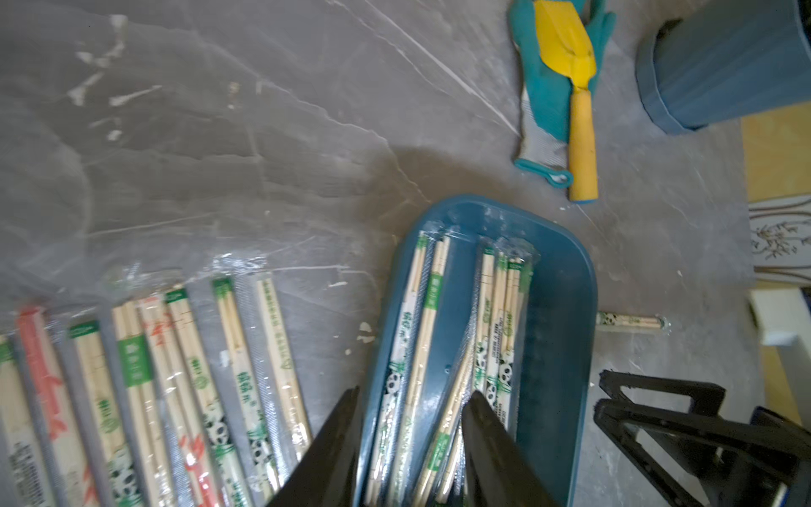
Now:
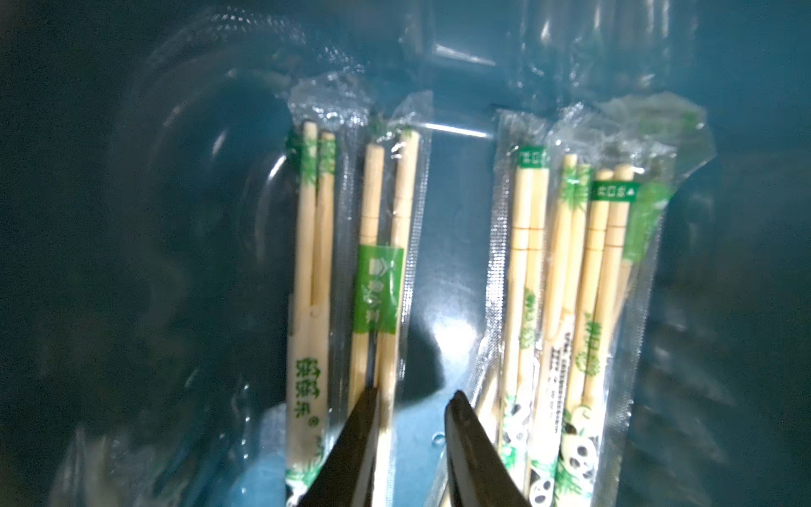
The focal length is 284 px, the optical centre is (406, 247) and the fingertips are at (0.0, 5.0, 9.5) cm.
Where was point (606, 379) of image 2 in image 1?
[515, 339]
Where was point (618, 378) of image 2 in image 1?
[519, 339]
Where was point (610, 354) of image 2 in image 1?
[516, 329]
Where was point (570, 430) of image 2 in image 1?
[502, 362]
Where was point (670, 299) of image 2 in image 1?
[539, 311]
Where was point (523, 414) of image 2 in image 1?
[484, 352]
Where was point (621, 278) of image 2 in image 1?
[518, 299]
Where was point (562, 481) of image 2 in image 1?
[499, 387]
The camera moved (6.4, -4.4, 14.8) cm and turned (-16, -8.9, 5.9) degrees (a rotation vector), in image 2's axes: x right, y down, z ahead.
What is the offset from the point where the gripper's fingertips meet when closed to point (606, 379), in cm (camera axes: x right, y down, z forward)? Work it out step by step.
Match in image 1: (515, 339)
Lens distortion: small
Without the rotation = (515, 339) rotated by (16, 8.9, -5.9) degrees = (568, 246)
Shift in y = 246 - 379 = -133 px
Pixels from centre = 246 - 247 = -1 px
Depth = (focal length * move down - pixels from centre * move ahead) / shift = (284 * (-4.4) - (-1) * 14.8) / (-133) = (-1249.6 - (-14.8)) / (-133) = -1234.8 / (-133) = 9.3 cm
Right of the camera ~ 6.6 cm
Down from the camera ~ 4.1 cm
Offset = (right, down, depth) - fingertips = (6.6, 4.1, 9.3) - (0.0, 5.0, 9.5) = (6.6, -0.9, -0.2) cm
Is that point where the fingertips would close? no
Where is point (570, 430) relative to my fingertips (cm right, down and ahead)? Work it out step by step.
Match in image 1: (502, 362)
Lens distortion: small
Without the rotation = (502, 362) rotated by (16, 8.9, -5.9) degrees = (554, 269)
Shift in y = 269 - 430 = -161 px
Pixels from centre = 269 - 247 = 22 px
Depth = (focal length * move down - pixels from centre * move ahead) / shift = (284 * (-4.4) - 22 * 14.8) / (-161) = (-1249.6 - 325.6) / (-161) = -1575.2 / (-161) = 9.8 cm
Right of the camera ~ 5.7 cm
Down from the camera ~ 6.0 cm
Offset = (right, down, depth) - fingertips = (5.7, 6.0, 9.8) - (0.0, 5.0, 9.5) = (5.7, 1.0, 0.3) cm
Is that point where the fingertips would close? no
